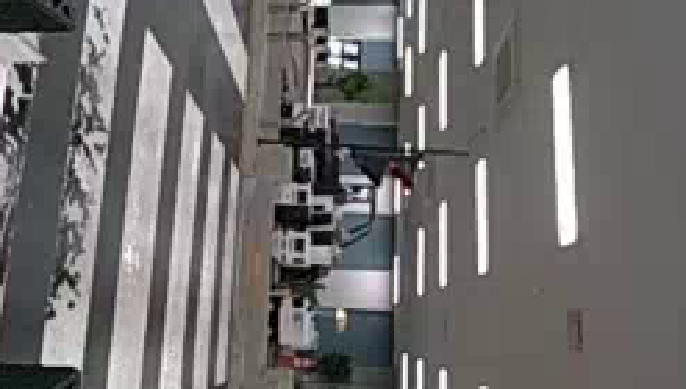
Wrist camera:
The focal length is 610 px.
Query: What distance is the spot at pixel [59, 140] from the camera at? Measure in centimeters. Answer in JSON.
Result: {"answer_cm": 232.7}
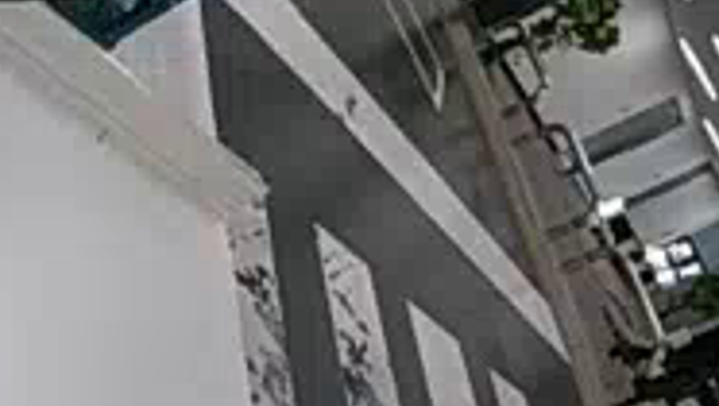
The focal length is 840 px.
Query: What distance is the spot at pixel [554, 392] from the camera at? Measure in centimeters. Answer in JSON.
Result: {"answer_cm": 536.6}
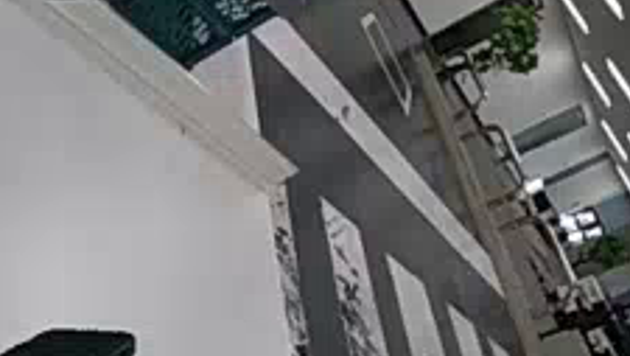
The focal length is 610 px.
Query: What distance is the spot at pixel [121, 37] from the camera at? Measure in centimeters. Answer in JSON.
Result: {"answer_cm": 51.1}
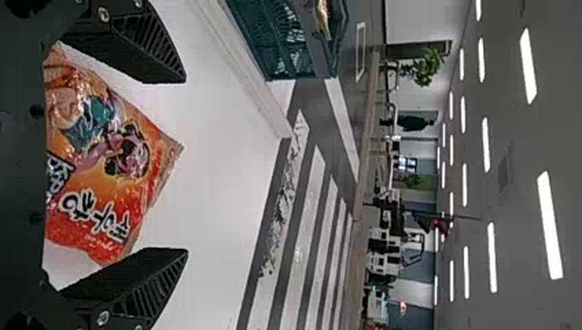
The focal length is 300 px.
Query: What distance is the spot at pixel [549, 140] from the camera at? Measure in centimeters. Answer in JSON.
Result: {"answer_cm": 371.0}
